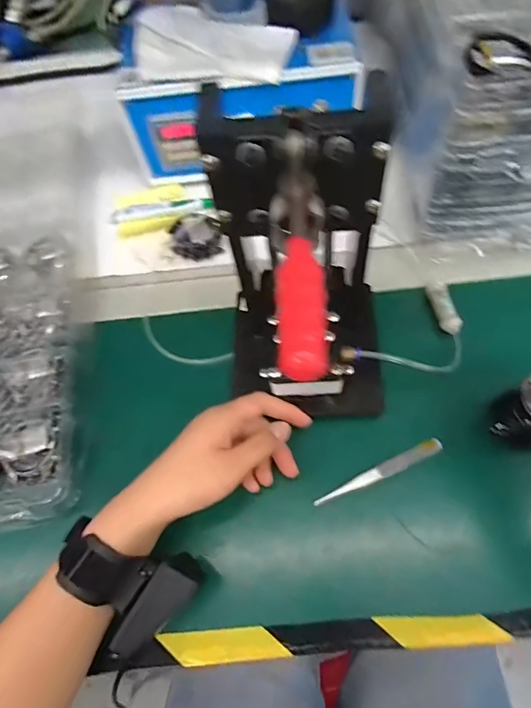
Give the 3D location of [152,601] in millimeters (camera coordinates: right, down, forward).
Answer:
(-75, 166, 279)

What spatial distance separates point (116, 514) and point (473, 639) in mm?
268

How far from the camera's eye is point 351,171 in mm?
222

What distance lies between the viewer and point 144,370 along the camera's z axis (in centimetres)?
41.4

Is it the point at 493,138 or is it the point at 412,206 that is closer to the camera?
the point at 493,138

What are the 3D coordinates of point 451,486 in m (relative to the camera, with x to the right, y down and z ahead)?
(0.256, 0.183, 0.557)

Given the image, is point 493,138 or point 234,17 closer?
point 493,138

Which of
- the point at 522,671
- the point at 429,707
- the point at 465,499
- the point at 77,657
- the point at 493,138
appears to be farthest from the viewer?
the point at 522,671

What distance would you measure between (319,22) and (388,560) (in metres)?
0.639

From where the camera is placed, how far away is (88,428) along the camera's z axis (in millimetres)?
380

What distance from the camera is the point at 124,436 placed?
38.6cm

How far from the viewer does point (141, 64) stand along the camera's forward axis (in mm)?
407

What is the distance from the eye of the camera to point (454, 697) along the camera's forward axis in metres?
0.389

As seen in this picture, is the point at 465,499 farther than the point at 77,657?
Yes

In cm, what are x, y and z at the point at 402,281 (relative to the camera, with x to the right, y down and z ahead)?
(13.7, -7.1, 42.1)

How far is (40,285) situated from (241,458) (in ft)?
0.903

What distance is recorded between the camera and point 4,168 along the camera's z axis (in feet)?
1.757

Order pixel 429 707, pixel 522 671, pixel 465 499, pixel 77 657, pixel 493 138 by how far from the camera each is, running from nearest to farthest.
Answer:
pixel 77 657 < pixel 493 138 < pixel 429 707 < pixel 465 499 < pixel 522 671

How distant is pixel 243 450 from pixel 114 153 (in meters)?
0.459

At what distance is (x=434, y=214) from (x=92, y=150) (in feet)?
1.342

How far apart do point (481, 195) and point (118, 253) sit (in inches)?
14.32

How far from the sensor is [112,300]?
0.437m

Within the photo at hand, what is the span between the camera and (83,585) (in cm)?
27.0
